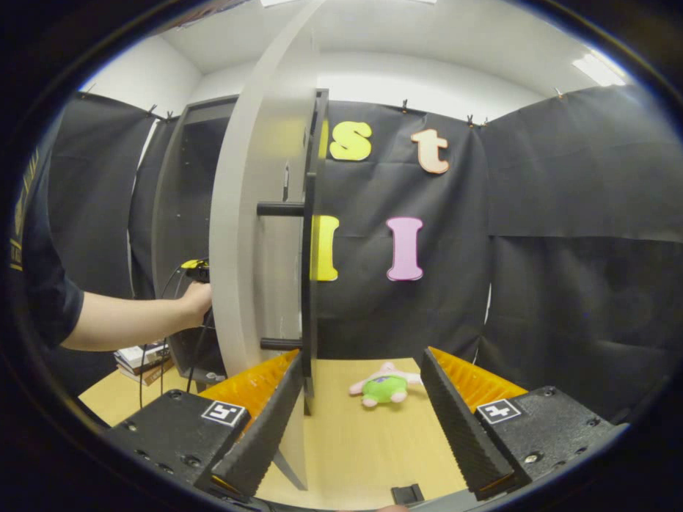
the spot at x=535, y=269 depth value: 61.0 centimetres
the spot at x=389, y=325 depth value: 83.5 centimetres
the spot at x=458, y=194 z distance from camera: 80.8 centimetres
